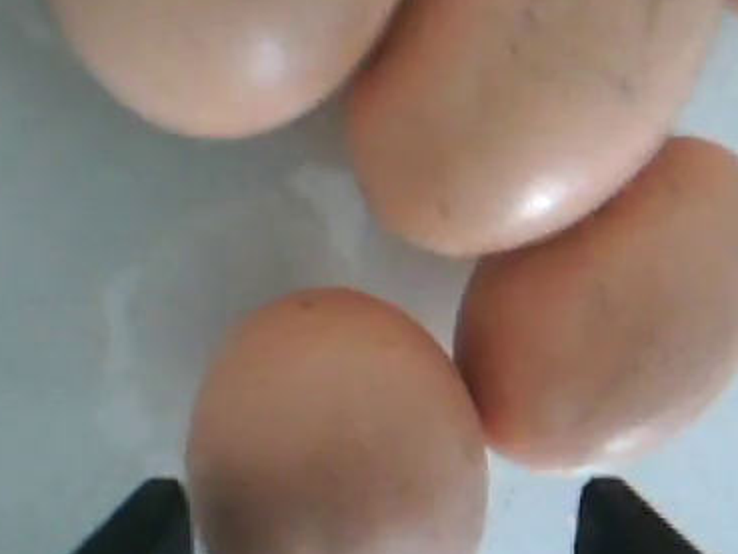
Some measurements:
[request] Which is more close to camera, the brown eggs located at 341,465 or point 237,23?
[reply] Point 237,23
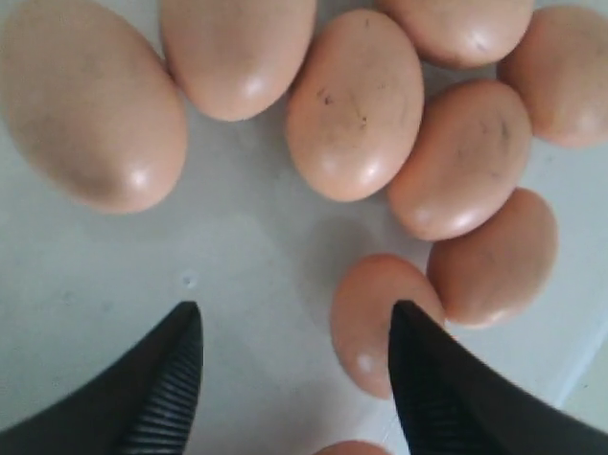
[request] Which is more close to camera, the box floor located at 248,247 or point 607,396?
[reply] The box floor located at 248,247
